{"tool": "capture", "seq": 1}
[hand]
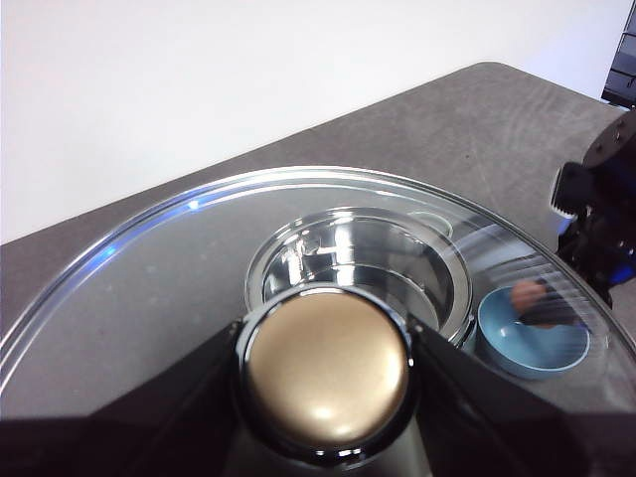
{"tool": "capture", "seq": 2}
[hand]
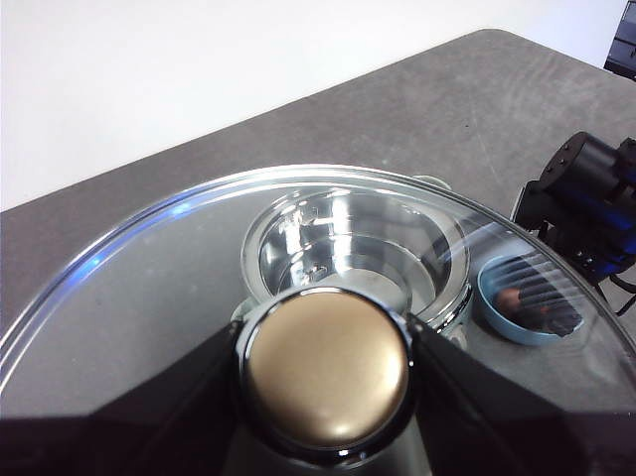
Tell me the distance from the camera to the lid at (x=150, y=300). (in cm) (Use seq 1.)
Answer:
19.7
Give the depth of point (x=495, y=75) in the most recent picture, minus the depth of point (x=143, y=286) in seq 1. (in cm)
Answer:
77.8
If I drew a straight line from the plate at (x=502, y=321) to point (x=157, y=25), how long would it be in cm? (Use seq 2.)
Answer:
68.6
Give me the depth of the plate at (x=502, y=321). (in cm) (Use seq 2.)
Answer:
48.9
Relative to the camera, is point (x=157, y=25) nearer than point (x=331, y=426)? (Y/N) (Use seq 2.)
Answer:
N
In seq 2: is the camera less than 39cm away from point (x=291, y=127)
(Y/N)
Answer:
N
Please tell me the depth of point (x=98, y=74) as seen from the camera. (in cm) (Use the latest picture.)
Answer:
73.0
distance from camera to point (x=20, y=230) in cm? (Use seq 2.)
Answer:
73.3
